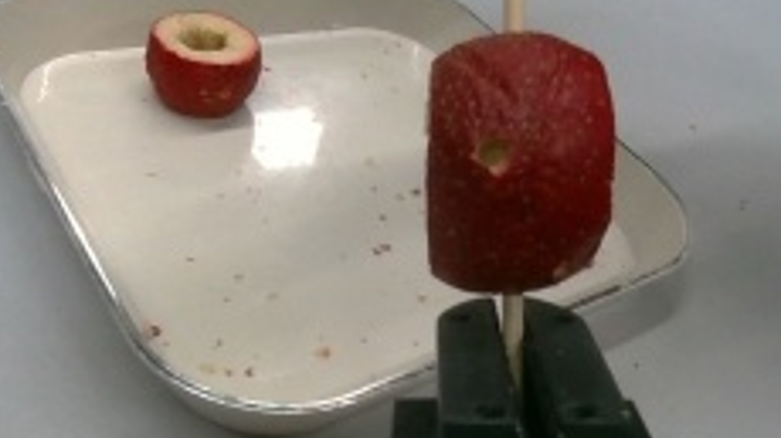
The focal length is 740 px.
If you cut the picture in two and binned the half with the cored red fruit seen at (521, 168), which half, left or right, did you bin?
right
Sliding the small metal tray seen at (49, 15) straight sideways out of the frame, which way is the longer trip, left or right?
right
